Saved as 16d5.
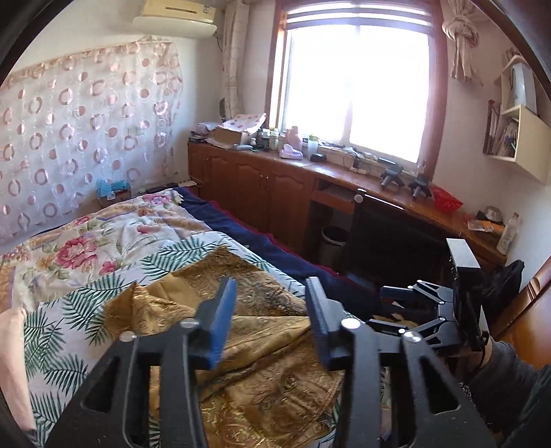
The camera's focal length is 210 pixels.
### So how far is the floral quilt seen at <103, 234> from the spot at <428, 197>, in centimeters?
188.8 cm

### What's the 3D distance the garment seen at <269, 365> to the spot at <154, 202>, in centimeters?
123.5 cm

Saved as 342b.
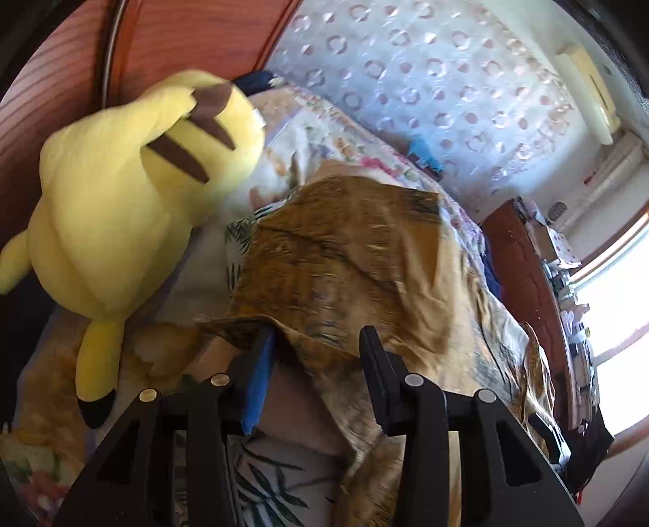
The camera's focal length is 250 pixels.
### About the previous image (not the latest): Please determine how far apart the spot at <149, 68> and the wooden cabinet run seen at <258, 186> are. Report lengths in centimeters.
153.7 cm

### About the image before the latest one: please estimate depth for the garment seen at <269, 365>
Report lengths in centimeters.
22.3 cm

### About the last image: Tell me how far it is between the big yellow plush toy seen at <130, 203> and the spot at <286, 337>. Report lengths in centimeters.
17.1 cm

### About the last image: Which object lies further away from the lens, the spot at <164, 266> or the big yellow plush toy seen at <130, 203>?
the spot at <164, 266>

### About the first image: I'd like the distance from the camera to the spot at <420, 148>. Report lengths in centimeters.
112.4 cm

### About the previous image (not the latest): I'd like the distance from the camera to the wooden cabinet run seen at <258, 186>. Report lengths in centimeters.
158.0 cm

